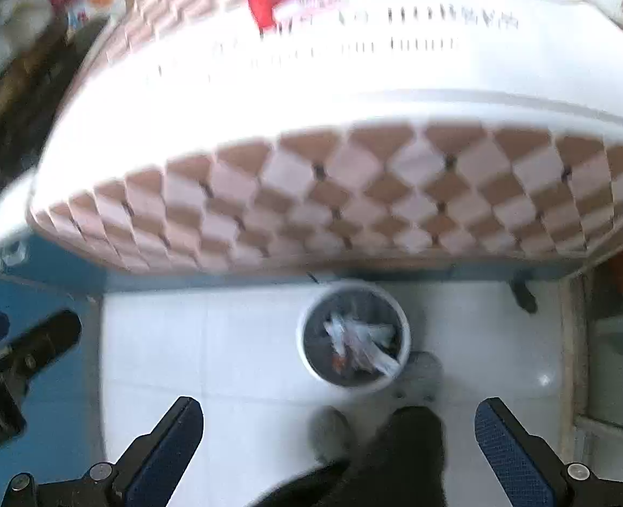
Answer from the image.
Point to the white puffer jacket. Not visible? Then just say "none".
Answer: none
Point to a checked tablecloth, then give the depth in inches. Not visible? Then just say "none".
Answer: (368, 198), 13.8 inches
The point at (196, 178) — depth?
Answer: Approx. 12.7 inches.
